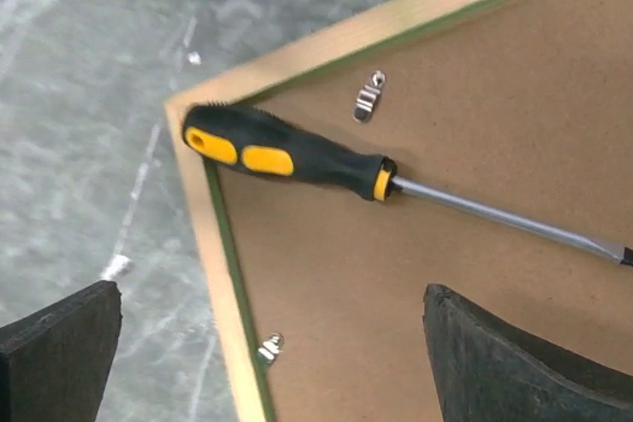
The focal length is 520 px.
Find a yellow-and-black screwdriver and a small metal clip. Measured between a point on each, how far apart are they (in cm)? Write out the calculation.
Yellow-and-black screwdriver: pixel (239, 135), depth ~ 22.9 cm
Small metal clip: pixel (367, 101), depth ~ 23.2 cm
Gap across the image ~ 5.9 cm
Depth gap = 23.2 - 22.9 = 0.3 cm
Total distance = sqrt(gap across the image**2 + depth gap**2) = sqrt(5.9**2 + 0.3**2) = 5.9 cm
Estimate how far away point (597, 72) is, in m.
0.197
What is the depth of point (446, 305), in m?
0.126
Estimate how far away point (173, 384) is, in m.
0.299
